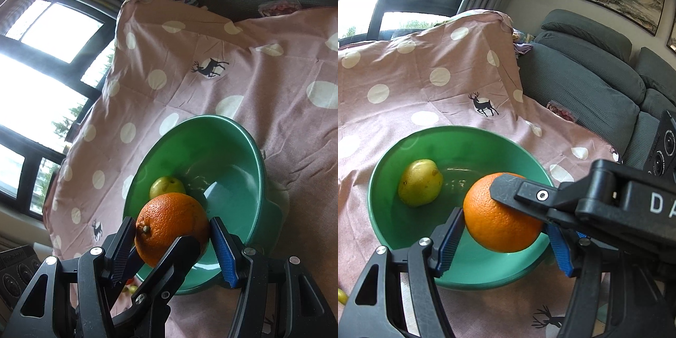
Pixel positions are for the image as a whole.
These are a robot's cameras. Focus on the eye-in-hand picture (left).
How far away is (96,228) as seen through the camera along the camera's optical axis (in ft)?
1.571

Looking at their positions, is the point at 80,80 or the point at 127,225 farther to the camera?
the point at 80,80

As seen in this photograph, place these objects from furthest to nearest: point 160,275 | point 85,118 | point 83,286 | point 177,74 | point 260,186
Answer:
point 85,118, point 177,74, point 260,186, point 160,275, point 83,286

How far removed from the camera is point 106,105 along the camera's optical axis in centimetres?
54.9

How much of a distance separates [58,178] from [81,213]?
24.2cm

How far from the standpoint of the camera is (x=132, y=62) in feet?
1.551

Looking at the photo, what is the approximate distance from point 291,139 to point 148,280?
206 millimetres

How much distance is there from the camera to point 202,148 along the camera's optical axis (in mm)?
231

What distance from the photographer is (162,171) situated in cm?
26.0

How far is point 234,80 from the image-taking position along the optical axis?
0.291m

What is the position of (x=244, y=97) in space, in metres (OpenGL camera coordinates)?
(0.123, 0.119, -0.227)

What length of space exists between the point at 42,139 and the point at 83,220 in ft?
3.136

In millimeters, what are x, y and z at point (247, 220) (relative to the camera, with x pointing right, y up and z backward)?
(86, -55, -155)

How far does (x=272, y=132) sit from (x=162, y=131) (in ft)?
0.896

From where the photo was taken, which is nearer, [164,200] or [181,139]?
[164,200]

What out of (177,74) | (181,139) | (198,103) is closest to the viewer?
(181,139)

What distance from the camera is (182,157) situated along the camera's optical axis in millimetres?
252

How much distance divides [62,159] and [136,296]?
4.380ft

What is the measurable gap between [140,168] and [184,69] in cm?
33.3

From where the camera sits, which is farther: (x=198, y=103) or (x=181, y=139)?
(x=198, y=103)

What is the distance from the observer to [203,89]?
14.06 inches

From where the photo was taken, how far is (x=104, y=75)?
1.070m

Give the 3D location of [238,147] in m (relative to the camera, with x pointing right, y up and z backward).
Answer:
(0.080, 0.026, -0.174)
